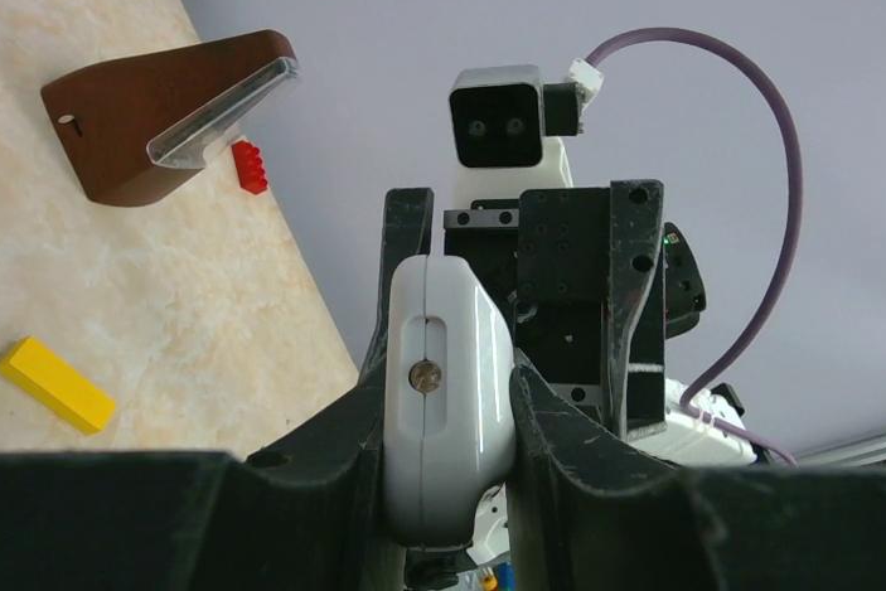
Relative to my fingers, the yellow block seen at (29, 364) is on my left.
Measured along the approach axis, the fingertips are short of the yellow block seen at (29, 364) by 10 centimetres.
